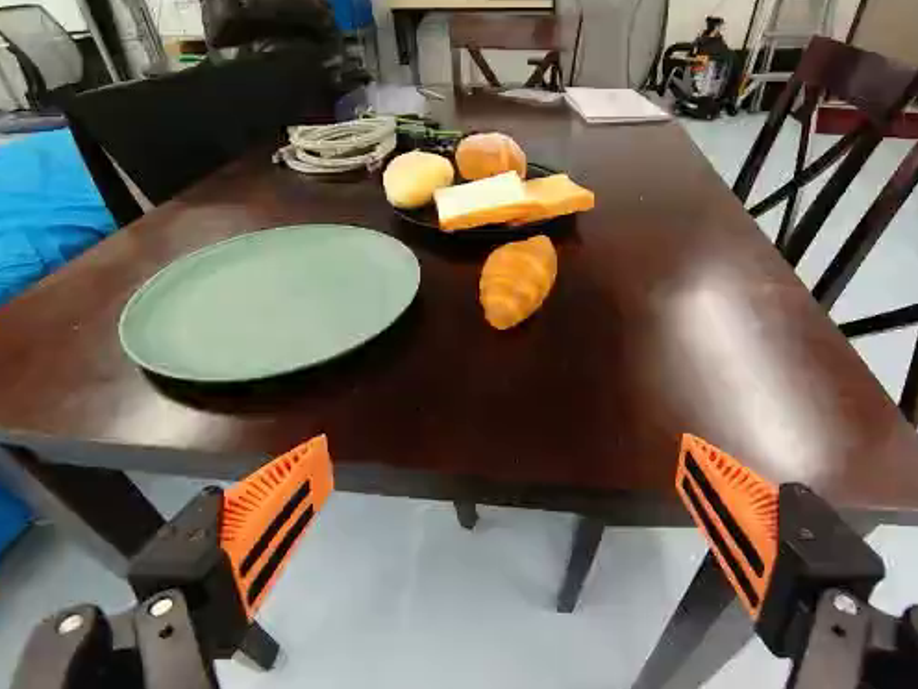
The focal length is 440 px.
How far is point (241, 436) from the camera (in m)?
0.299
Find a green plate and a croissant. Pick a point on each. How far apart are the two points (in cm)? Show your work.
Green plate: pixel (271, 302), depth ≈ 41.7 cm
Croissant: pixel (519, 282), depth ≈ 38.6 cm
Difference in the image plane ≈ 23.3 cm
Depth difference = 41.7 - 38.6 = 3.1 cm
Straight-line distance = sqrt(difference in the image plane^2 + depth difference^2) = sqrt(23.3^2 + 3.1^2) = 23.5 cm
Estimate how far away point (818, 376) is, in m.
0.342
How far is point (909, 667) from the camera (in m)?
0.097
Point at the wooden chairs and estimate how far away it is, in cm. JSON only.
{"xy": [844, 84], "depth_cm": 76.9}
